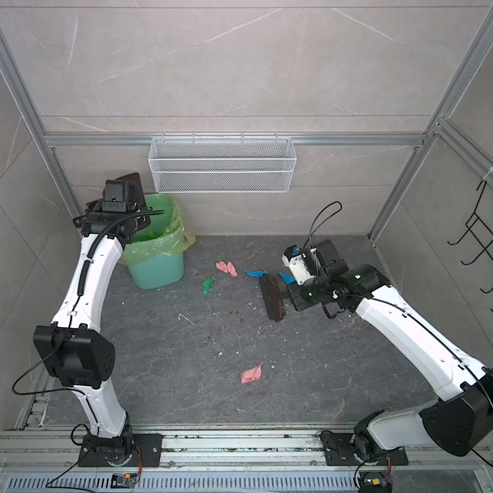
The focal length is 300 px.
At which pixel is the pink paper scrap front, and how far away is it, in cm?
(254, 373), 87.5 cm
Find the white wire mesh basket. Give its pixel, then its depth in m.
(174, 170), 0.955 m
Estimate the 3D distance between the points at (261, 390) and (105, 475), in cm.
44.0
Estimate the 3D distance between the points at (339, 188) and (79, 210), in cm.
98.2
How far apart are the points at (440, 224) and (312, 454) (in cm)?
76.8
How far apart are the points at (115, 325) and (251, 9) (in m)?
0.943
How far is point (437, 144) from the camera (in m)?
0.926
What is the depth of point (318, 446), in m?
0.762
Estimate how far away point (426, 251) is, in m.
0.980
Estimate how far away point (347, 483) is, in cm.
71.3
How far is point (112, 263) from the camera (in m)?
0.556
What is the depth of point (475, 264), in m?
0.792
